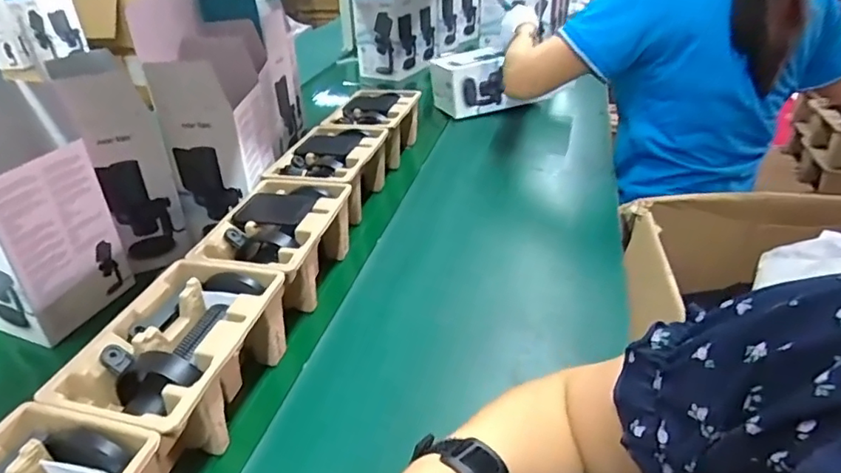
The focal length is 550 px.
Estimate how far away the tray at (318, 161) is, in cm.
94.7
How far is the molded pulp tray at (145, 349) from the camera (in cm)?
57.2
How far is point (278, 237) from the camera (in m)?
0.709
